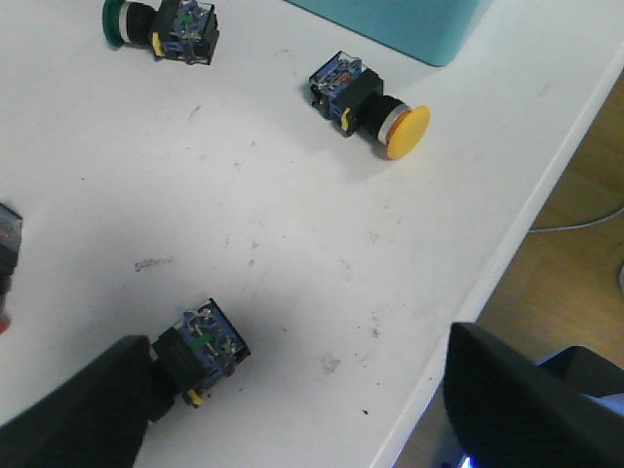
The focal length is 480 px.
Give me the range from the camera to the spot at [472, 450].

approx. 94 millimeters

Give me the range from the camera to the spot at [184, 168].

approx. 323 millimeters

Give me the range from the camera to the spot at [116, 354].

approx. 90 millimeters

